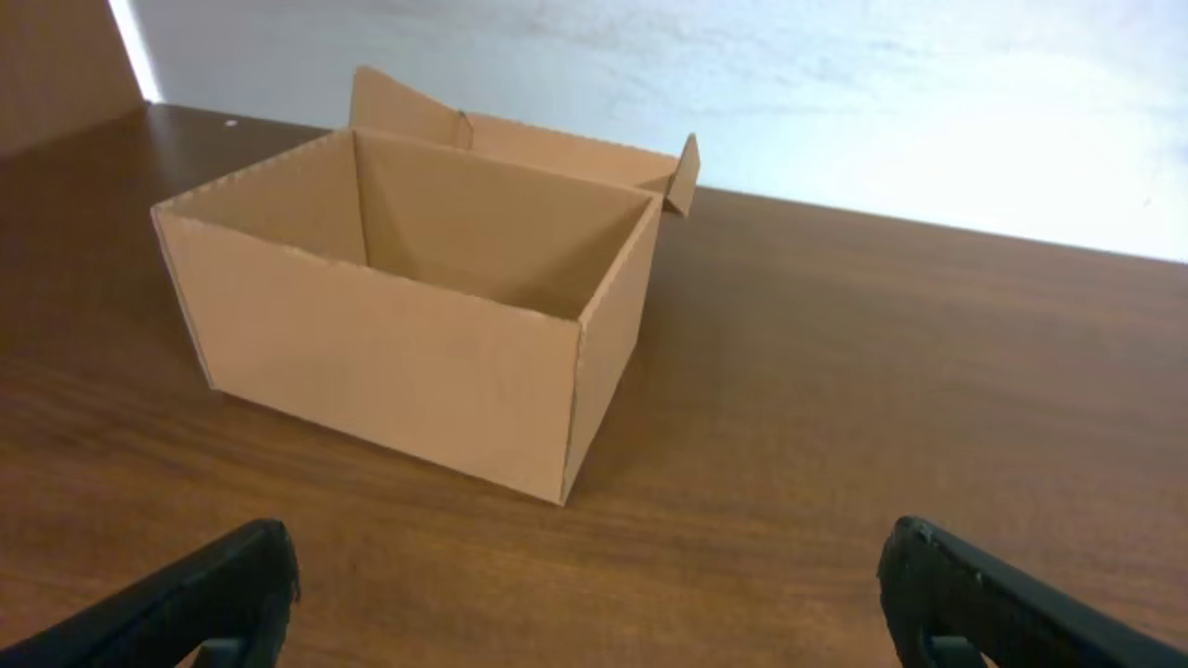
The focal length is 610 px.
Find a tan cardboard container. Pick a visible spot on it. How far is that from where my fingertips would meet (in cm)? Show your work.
Where the fingertips would meet: pixel (588, 549), depth ≈ 9.5 cm
Tan cardboard container: pixel (448, 336), depth ≈ 23.4 cm
Ahead = object depth - fingertip depth = 23.4 - 9.5 = 13.9 cm
Right of the fingertips ≈ -5.6 cm
Down from the fingertips ≈ -3.3 cm
Distance = √(ahead² + right² + down²) = √(13.9² + (-5.6)² + (-3.3)²) = 15.3 cm
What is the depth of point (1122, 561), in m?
0.278
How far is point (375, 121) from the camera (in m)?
0.373
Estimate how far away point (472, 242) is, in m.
0.365
